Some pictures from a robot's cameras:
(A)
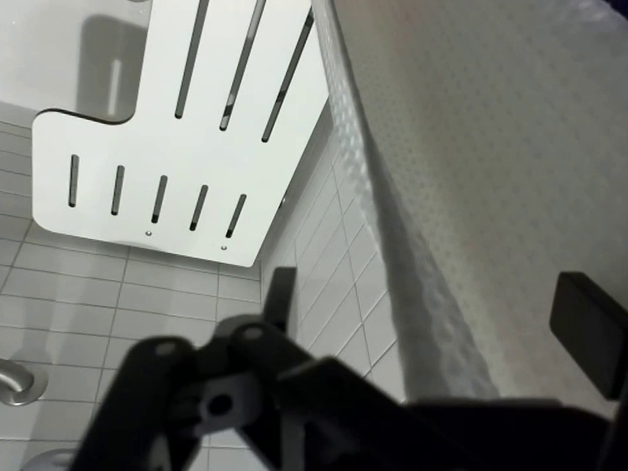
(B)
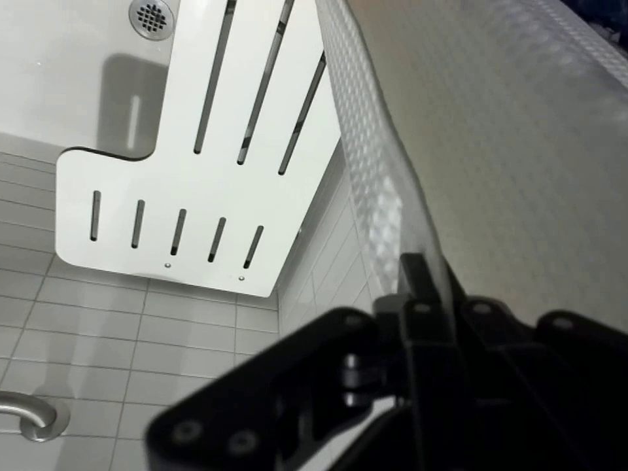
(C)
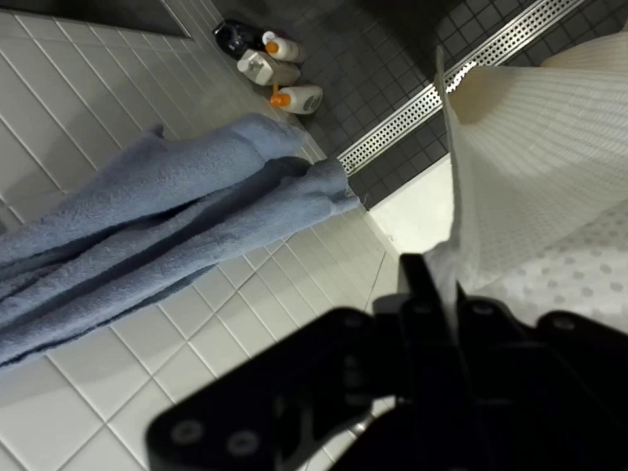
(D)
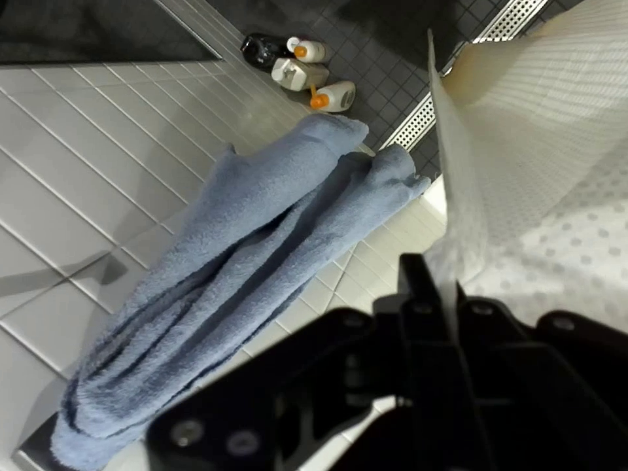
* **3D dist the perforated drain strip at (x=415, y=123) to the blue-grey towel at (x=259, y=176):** 1.023m
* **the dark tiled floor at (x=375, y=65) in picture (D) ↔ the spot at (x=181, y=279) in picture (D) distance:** 1.195m
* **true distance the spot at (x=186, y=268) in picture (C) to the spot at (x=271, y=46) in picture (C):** 0.922m
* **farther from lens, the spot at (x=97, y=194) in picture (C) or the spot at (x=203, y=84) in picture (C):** the spot at (x=203, y=84) in picture (C)
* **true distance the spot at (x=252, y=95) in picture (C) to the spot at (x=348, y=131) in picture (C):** 0.331m
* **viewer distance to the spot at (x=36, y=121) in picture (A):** 0.980m
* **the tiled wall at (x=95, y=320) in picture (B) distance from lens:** 1.191m
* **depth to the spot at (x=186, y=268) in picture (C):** 0.484m
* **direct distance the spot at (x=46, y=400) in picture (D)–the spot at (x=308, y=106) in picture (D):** 1.118m
